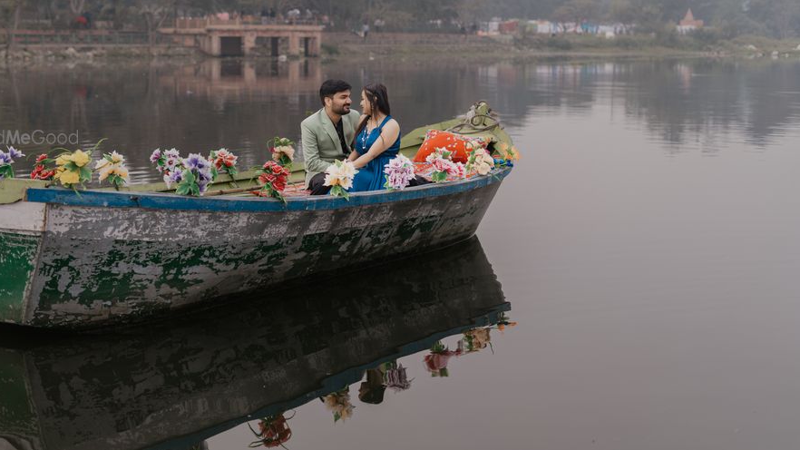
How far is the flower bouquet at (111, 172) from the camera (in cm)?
671.1
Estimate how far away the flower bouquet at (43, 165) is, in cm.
710.9
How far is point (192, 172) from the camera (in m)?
6.656
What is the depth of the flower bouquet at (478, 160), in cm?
927.3
